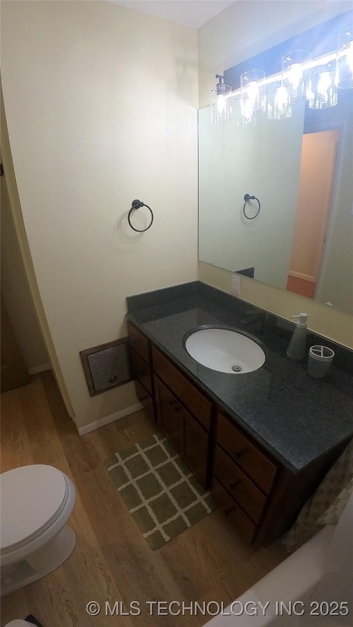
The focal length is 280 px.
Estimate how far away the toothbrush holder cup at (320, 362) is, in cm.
110.6
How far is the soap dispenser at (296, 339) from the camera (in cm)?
121.3
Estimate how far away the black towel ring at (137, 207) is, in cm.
146.4
